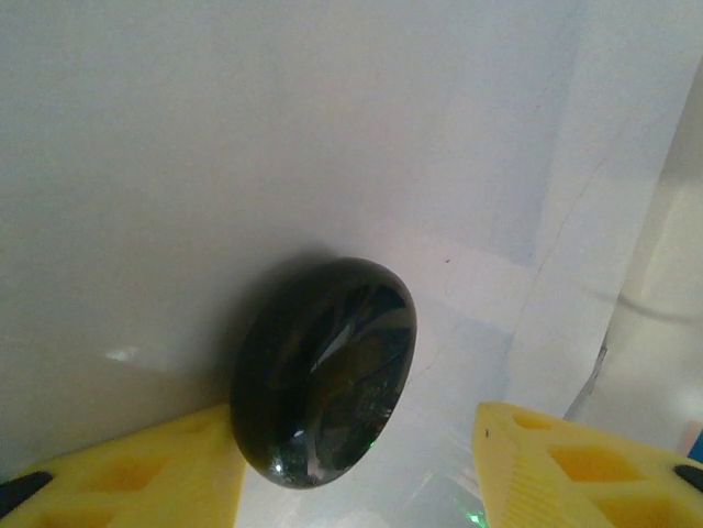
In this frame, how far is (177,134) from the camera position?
0.06 metres

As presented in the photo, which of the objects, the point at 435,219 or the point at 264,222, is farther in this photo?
the point at 435,219

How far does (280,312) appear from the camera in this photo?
76 millimetres

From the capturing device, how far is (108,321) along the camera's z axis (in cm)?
6.4

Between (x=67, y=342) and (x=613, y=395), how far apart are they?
0.69 m

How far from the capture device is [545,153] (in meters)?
0.17

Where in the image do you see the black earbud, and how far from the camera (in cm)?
[324, 367], 7.8 cm

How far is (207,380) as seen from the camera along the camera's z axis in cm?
8.2

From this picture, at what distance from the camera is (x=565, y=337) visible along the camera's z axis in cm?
33.2

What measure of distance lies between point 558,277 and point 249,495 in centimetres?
21.5

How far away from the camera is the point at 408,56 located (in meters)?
0.09

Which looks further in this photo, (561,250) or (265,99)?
(561,250)

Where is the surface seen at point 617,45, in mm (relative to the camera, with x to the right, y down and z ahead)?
(121, -99, 196)

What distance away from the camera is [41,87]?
5.0 centimetres

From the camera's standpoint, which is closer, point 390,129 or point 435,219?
point 390,129

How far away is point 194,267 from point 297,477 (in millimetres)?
46

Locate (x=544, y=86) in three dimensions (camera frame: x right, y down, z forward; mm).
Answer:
(68, -62, 152)

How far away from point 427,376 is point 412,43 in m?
0.11
